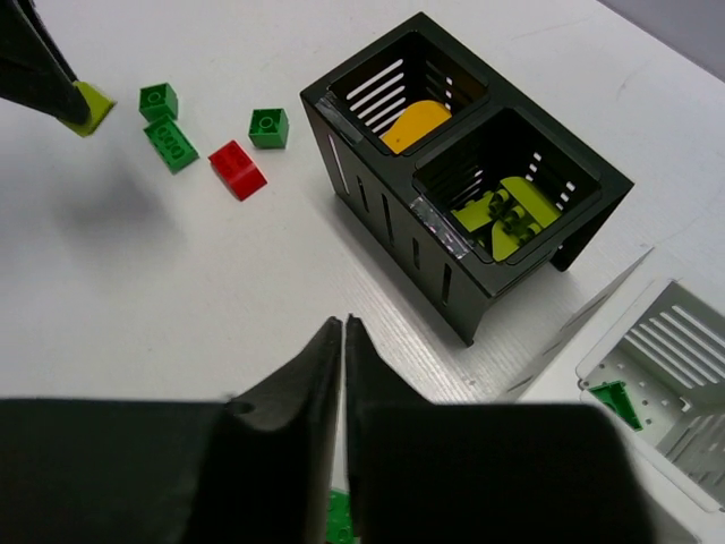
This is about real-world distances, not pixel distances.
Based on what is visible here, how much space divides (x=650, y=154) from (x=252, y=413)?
44.1cm

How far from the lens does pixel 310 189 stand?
0.424m

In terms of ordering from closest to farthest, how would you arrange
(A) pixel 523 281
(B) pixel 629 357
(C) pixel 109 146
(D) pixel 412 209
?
1. (D) pixel 412 209
2. (B) pixel 629 357
3. (A) pixel 523 281
4. (C) pixel 109 146

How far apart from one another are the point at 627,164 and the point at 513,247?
0.167 meters

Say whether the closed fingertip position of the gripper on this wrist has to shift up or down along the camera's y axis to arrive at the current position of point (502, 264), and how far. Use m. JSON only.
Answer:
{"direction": "up", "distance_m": 0.024}

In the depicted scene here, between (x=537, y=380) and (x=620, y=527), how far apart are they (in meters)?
0.202

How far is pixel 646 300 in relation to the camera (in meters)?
0.220

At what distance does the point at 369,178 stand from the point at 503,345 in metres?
0.171

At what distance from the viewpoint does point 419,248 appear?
28.9 cm

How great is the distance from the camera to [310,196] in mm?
422

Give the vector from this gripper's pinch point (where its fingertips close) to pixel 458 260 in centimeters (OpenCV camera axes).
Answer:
(5.9, -2.7, 9.5)

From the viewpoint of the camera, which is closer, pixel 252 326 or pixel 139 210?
pixel 252 326

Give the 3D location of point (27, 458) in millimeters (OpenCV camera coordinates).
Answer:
(-24, 13, 31)

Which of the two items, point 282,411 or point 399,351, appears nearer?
point 282,411

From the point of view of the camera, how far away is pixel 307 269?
39.6cm

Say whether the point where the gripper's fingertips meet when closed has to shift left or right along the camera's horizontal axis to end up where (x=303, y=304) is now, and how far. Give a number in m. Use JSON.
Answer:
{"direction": "left", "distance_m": 0.045}

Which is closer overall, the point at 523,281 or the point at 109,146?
the point at 523,281

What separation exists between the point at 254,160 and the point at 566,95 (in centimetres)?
31.2

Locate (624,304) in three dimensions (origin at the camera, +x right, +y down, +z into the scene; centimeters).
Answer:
(13.2, 1.3, 22.2)

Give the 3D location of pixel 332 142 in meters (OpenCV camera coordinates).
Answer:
(-0.021, -0.095, 0.309)

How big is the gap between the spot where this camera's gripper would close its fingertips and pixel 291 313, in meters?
0.240

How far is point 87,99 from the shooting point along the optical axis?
292 millimetres

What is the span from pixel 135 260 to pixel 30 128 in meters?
0.241

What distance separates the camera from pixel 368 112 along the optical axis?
0.343 m

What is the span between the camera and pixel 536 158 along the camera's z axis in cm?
28.0

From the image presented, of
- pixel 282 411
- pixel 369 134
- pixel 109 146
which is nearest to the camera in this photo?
pixel 282 411

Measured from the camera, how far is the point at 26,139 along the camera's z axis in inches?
19.65
